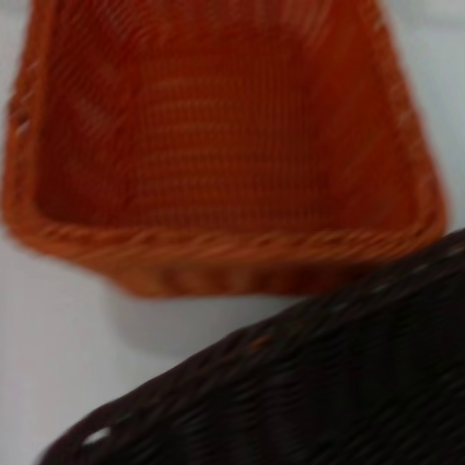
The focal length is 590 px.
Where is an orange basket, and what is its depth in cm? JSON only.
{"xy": [219, 147], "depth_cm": 39.5}
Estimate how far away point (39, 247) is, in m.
0.241
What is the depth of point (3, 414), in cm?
29.7
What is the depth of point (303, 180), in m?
0.388
